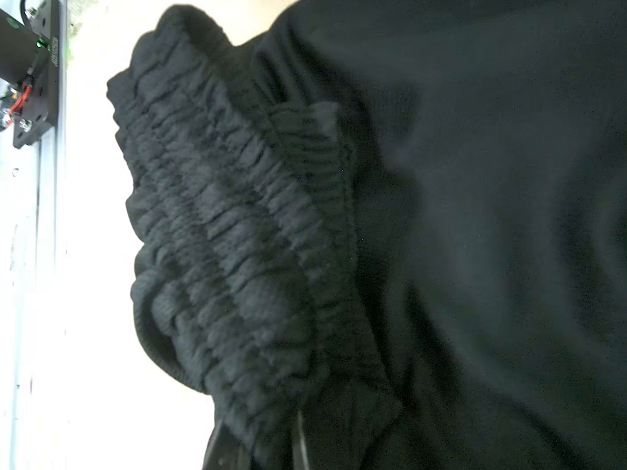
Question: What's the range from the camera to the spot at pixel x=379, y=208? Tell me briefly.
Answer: 0.123 metres.

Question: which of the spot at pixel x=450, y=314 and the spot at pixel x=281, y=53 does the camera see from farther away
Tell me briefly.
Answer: the spot at pixel x=281, y=53

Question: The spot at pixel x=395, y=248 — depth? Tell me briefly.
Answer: Roughly 0.119 metres.

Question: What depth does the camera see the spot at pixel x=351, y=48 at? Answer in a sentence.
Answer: I'd say 0.132 metres.

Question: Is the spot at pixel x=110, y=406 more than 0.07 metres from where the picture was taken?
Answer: Yes

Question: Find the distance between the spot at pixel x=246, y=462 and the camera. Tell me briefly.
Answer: About 0.060 metres.

